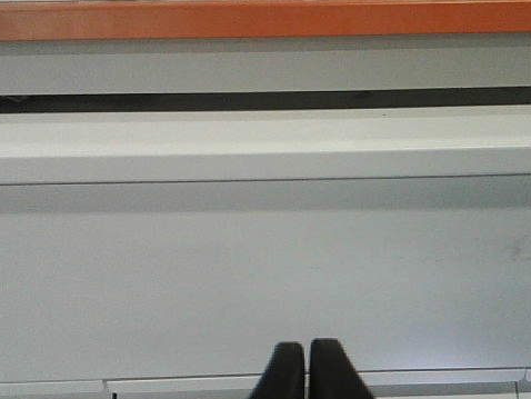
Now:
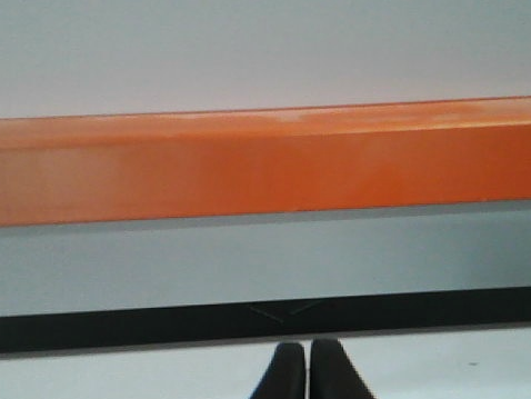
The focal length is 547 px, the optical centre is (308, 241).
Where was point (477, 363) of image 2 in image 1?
[400, 111]
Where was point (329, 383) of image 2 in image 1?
on the gripper
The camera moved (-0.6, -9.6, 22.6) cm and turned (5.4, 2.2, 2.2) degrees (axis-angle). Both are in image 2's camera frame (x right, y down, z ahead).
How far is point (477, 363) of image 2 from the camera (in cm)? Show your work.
Same point in image 1: (400, 111)
Lens distortion: small
With the camera's turn undone = (400, 111) rotated by (-5.4, -2.2, -2.2) degrees = (373, 162)
Parallax in y = 162 - 363 = -201 px
Pixels from centre = 162 - 241 = -79 px
Depth = (focal length · move down - pixels from centre · move ahead) / parallax = (547 · (-9.6) - (-79) · 22.6) / (-201) = (-5251.2 - (-1785.4)) / (-201) = -3465.8 / (-201) = 17.2 cm
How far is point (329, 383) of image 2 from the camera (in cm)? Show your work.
Same point in image 1: it moves with the camera, so can't triangulate
Depth ≈ 9.5 cm
